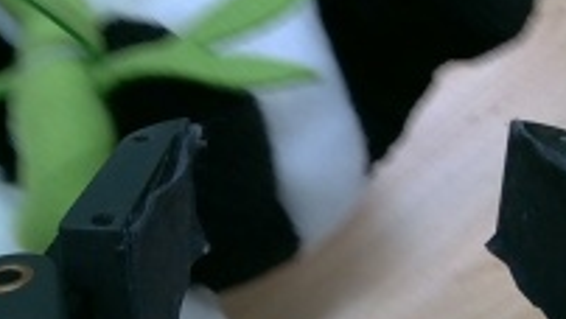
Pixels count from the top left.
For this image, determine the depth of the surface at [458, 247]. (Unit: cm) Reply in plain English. The distance between the lens and the surface at [458, 247] is 22.2 centimeters.
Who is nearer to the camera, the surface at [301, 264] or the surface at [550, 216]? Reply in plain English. Comparing the surface at [301, 264] and the surface at [550, 216], the smaller distance from the camera belongs to the surface at [550, 216].
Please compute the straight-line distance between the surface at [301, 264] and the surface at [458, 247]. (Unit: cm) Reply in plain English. The distance of the surface at [301, 264] from the surface at [458, 247] is about 5.8 centimeters.
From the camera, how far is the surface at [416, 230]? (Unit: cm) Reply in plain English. Seen from the camera, the surface at [416, 230] lies at a depth of 22.5 centimeters.
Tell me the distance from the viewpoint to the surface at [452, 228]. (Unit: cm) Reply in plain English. As far as I can tell, the surface at [452, 228] is 22.5 centimeters from the camera.
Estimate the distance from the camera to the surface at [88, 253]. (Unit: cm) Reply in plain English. Looking through the camera, the surface at [88, 253] is about 7.1 centimeters away.
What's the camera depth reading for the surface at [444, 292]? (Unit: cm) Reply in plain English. From the lens, the surface at [444, 292] is about 21.5 centimeters away.
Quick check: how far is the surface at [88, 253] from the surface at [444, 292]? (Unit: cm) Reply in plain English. Straight-line distance, the surface at [88, 253] to the surface at [444, 292]: 16.8 centimeters.
